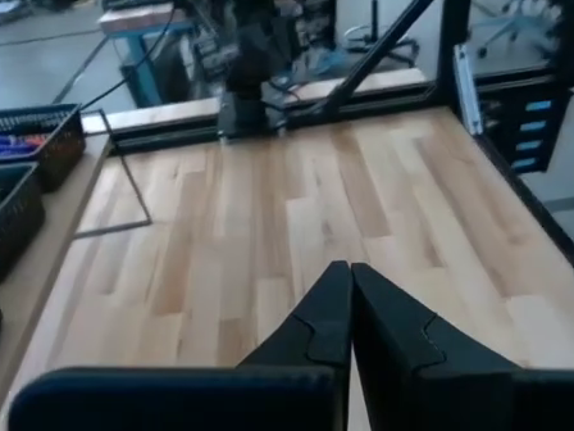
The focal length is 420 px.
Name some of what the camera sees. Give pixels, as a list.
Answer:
- band basket (7, 143)

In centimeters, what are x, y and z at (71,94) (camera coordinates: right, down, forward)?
(-154.1, -86.7, 303.3)

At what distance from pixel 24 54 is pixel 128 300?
4.127m

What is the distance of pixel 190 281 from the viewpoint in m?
0.521

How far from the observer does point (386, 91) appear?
30.75 inches

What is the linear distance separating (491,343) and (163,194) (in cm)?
50.7

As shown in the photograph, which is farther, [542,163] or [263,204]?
[542,163]

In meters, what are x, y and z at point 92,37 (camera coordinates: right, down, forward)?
(-1.759, -1.613, 3.836)

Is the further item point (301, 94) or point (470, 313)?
point (301, 94)

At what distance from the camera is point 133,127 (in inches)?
32.18

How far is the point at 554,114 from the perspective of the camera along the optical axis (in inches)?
29.83

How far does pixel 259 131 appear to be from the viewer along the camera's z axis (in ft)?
2.472

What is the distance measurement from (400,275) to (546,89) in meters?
0.516

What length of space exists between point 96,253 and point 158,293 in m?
0.136

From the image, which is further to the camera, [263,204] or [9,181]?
[263,204]

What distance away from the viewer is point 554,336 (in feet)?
1.283

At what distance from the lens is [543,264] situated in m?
0.457

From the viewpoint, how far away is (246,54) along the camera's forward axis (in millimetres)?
522
